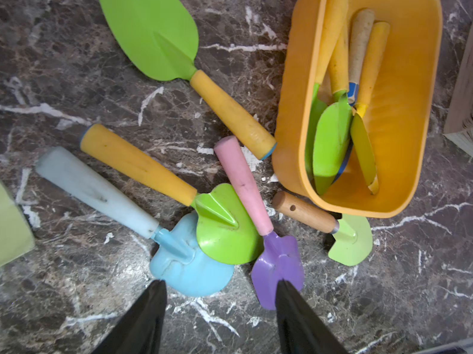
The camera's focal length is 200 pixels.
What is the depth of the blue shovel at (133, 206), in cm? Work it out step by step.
Real size ≈ 17.8 cm
Edges: (83, 162), (223, 287)
Apparent size = √((223 − 83)² + (287 − 162)²) = 188 px
Distance = focal length × real size ÷ apparent size = 200 × 17.8 ÷ 188 = 18.9 cm
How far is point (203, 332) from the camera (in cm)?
22.4
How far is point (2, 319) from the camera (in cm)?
16.7
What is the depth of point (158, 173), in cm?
17.3
